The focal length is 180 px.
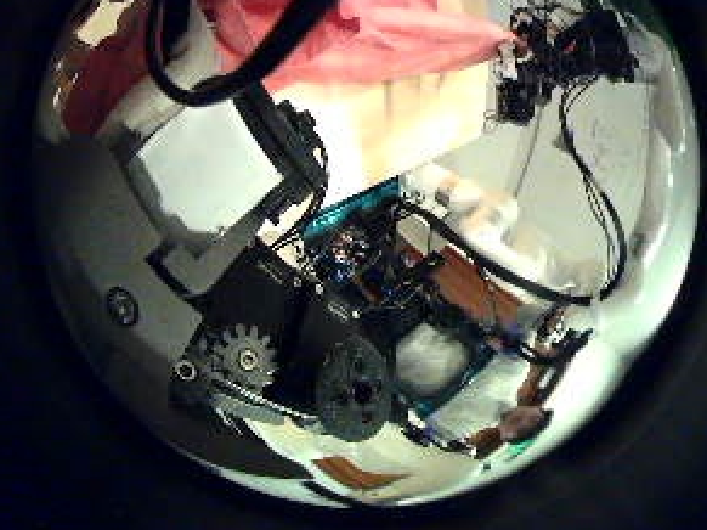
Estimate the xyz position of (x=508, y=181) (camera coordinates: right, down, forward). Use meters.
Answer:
(1.009, -0.413, 0.867)

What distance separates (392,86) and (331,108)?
0.142 meters

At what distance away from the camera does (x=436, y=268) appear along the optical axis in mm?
369

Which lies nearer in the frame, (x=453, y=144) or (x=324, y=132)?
(x=324, y=132)

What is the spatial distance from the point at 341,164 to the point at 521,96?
34.3 cm

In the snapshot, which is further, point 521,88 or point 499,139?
point 499,139

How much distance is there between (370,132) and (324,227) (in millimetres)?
274

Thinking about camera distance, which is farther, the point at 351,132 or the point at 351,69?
the point at 351,132

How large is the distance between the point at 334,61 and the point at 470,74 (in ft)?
1.537

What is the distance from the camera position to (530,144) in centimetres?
59.1

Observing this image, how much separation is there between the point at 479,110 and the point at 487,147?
62.5cm

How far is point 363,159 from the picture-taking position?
0.331m

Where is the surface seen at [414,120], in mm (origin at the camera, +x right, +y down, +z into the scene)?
(143, -312, 311)

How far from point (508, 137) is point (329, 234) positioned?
1137mm

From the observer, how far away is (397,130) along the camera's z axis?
1.026ft

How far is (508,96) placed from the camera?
5.34 inches

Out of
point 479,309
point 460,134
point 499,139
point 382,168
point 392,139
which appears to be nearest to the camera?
point 392,139

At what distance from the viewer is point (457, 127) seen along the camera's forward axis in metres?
0.398

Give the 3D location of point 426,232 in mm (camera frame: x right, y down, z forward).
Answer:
(516, -204, 1270)

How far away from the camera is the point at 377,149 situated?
329 mm

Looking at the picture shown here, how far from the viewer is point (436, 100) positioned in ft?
0.961

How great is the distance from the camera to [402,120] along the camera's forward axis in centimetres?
29.8

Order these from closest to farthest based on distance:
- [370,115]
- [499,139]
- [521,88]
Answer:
1. [521,88]
2. [370,115]
3. [499,139]
